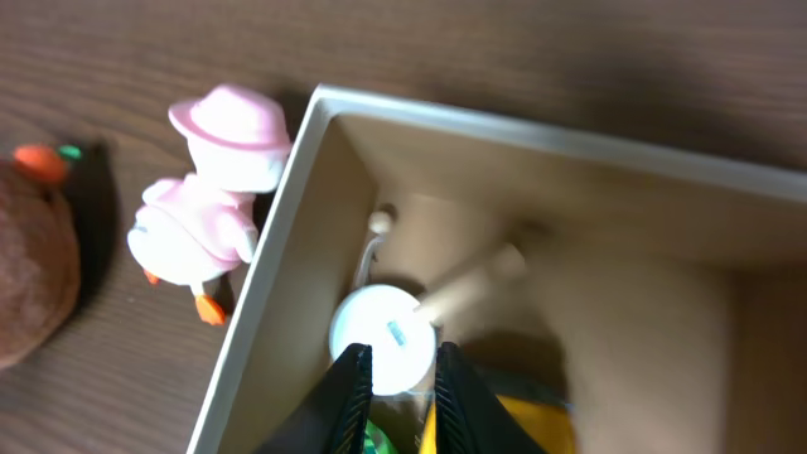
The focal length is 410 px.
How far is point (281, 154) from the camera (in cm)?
20.9
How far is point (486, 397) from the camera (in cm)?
7.0
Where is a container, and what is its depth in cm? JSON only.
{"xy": [651, 320], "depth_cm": 19.2}
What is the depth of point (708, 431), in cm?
17.9
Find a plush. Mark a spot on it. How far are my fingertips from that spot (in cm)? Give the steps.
Where the fingertips would meet: at (398, 375), depth ≈ 9.5 cm
Plush: at (38, 235), depth ≈ 20.7 cm
Ahead = object depth - fingertip depth = 20.7 - 9.5 = 11.2 cm
Right of the fingertips ≈ -18.4 cm
Down from the fingertips ≈ -3.0 cm
Straight-line distance = √(ahead² + right² + down²) = √(11.2² + (-18.4)² + (-3.0)²) = 21.7 cm
